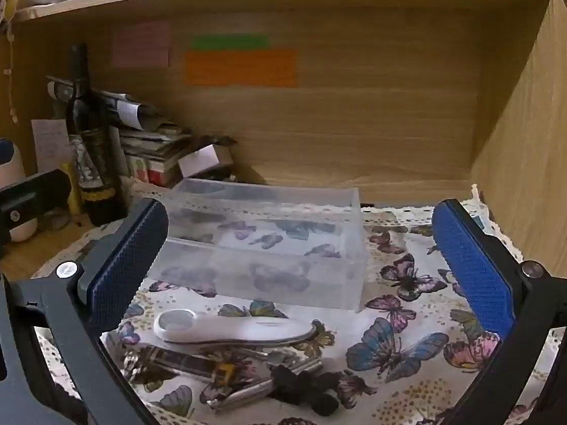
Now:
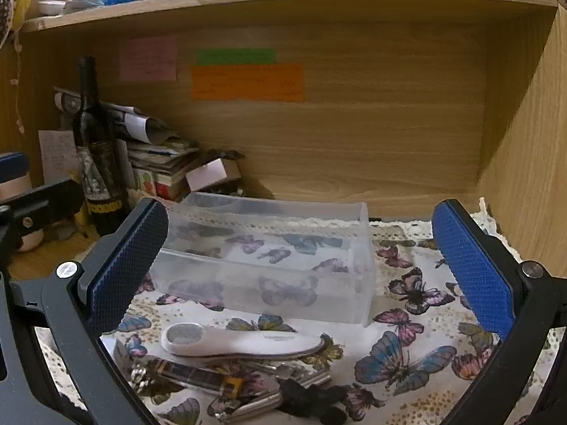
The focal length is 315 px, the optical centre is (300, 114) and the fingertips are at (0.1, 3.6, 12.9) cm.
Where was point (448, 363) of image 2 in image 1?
[440, 350]
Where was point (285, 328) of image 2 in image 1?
[277, 314]
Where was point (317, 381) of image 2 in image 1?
[309, 367]
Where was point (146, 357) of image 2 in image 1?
[139, 344]
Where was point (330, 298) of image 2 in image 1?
[322, 284]
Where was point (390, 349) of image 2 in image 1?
[382, 336]
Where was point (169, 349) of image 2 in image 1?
[162, 336]
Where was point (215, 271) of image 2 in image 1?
[208, 257]
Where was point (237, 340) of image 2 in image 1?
[229, 326]
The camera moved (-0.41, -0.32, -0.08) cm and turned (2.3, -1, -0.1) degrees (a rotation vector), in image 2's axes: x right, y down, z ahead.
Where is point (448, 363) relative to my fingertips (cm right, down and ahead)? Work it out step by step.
Same point in image 1: (440, 350)
Lens distortion: too large to triangulate
Depth: about 19.0 cm
Right of the camera: about 13.2 cm
Down from the camera: about 22.2 cm
From the fingertips = (right, down, depth) - fingertips = (13.2, 22.2, 19.0) - (0.1, 3.6, 12.9) = (13.1, 18.6, 6.1) cm
Would the fingertips close on that exact spot? no
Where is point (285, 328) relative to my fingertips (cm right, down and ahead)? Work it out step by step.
Same point in image 1: (277, 314)
Lens distortion: too large to triangulate
Depth: about 27.1 cm
Right of the camera: about -1.5 cm
Down from the camera: about 22.3 cm
From the fingertips = (right, down, depth) - fingertips = (-1.5, 22.3, 27.1) - (0.1, 3.6, 12.9) = (-1.6, 18.7, 14.2) cm
Would the fingertips close on that exact spot? no
